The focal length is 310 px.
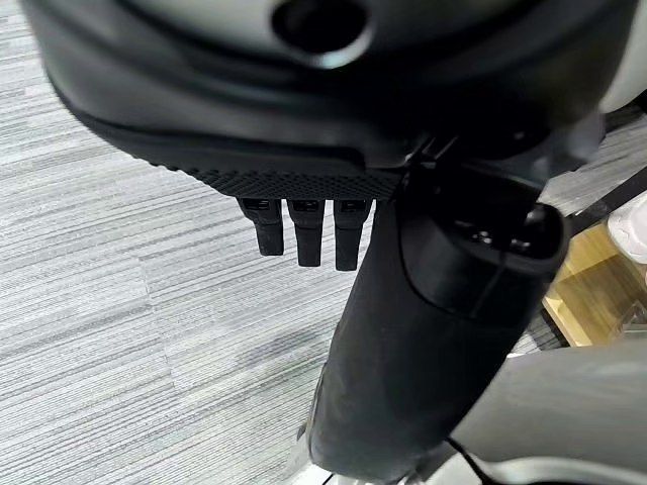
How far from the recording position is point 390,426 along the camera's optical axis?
0.07m

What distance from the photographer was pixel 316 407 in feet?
0.28

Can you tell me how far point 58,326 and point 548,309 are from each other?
2.817 ft

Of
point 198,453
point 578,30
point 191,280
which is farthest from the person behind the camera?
point 191,280

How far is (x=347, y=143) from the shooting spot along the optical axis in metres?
0.05

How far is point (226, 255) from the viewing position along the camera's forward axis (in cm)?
61.7

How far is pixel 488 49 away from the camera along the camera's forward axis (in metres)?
0.04

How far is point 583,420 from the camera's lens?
0.284ft

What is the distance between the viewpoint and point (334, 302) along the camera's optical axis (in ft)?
2.02

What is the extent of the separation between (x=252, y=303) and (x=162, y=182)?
336 millimetres

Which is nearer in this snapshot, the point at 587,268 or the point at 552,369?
the point at 552,369

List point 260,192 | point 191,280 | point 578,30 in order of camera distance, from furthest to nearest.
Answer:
point 191,280 → point 260,192 → point 578,30

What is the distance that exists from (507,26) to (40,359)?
71.0 centimetres

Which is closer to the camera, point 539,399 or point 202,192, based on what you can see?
point 539,399

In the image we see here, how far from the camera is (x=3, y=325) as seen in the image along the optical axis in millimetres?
501

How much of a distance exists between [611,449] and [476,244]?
8.7 centimetres

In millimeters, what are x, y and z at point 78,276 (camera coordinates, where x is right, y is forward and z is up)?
(-472, 554, -41)

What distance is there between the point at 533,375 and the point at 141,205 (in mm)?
723

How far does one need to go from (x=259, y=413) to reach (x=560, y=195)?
82.4 cm

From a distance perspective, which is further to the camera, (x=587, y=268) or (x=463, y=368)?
(x=587, y=268)

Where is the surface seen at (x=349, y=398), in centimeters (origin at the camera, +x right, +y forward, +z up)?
(0.2, 7.1, -3.3)

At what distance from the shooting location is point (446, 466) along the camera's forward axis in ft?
0.28

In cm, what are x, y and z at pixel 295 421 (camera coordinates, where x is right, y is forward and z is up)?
(-7.4, 52.3, -28.6)
